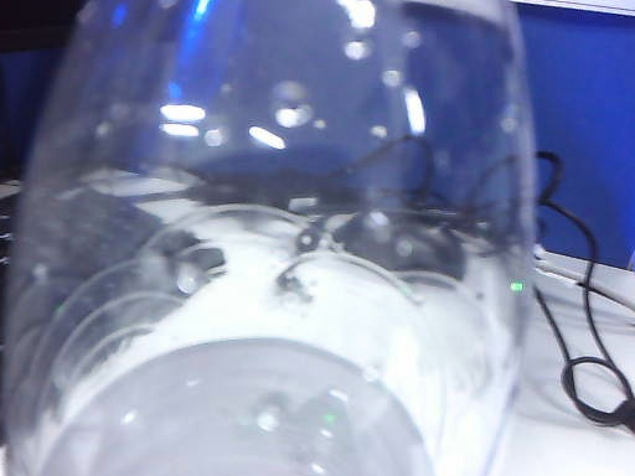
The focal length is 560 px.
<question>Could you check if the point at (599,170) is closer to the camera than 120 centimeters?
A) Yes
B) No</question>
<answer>A)</answer>
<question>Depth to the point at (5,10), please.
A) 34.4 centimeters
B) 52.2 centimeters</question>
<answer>A)</answer>
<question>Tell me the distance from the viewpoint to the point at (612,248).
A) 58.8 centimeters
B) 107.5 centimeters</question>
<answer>A)</answer>
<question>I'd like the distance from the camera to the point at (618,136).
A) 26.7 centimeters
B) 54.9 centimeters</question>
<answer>B)</answer>
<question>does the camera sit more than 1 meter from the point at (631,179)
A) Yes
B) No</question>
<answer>B)</answer>
